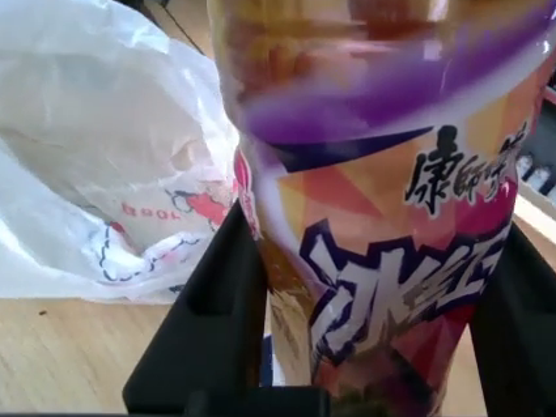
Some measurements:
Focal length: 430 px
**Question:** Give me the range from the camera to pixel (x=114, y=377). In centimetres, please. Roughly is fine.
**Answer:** ~28 centimetres

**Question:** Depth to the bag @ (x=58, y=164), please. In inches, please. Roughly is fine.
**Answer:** ~16 inches

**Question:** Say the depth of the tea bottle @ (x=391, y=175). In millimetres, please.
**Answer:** ~66 millimetres

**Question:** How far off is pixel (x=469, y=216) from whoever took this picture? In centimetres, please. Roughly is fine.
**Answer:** ~7 centimetres

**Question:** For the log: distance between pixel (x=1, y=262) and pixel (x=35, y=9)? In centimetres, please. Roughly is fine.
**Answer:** ~22 centimetres

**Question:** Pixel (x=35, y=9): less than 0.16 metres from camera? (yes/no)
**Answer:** no

